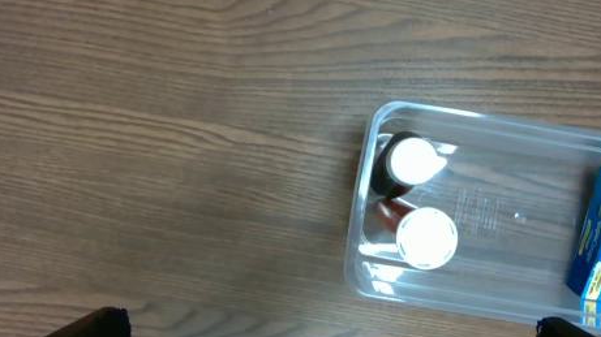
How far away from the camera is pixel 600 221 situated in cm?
33.3

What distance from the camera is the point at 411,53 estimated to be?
1.218 feet

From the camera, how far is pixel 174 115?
374mm

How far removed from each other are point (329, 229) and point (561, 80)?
0.250 m

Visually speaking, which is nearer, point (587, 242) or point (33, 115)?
point (587, 242)

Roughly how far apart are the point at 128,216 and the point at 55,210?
0.062 meters

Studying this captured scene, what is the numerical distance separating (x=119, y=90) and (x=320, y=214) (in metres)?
0.202

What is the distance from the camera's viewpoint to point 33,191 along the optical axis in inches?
14.78

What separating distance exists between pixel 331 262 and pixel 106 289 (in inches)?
7.73

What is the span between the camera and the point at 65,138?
1.233ft

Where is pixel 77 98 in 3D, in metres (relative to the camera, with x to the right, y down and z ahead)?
(-0.189, -0.060, 0.376)

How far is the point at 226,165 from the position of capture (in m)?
0.373

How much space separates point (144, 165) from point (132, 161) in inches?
0.41

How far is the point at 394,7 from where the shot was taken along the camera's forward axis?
372 mm

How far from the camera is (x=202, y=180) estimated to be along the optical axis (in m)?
0.373

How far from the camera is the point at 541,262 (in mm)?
366

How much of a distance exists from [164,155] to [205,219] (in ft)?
0.213

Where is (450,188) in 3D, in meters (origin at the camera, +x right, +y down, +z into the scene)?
(0.134, 0.017, 0.368)

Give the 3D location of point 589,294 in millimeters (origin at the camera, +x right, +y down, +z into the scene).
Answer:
(243, 106, 334)
